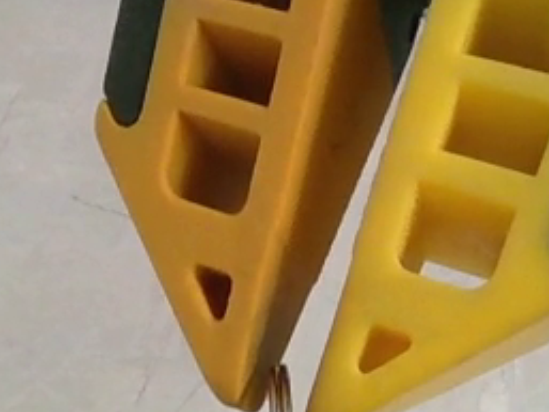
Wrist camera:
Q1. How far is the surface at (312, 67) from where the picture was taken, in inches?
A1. I'd say 3.6 inches.

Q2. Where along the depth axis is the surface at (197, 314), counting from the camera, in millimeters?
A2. 98 millimeters from the camera.

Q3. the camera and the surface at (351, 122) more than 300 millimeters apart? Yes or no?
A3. No.

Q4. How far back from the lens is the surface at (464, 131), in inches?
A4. The surface at (464, 131) sits about 3.6 inches away.

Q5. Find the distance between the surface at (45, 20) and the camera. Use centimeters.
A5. Maybe 52.4 centimeters.

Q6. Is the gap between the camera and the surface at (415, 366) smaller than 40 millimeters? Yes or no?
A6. No.

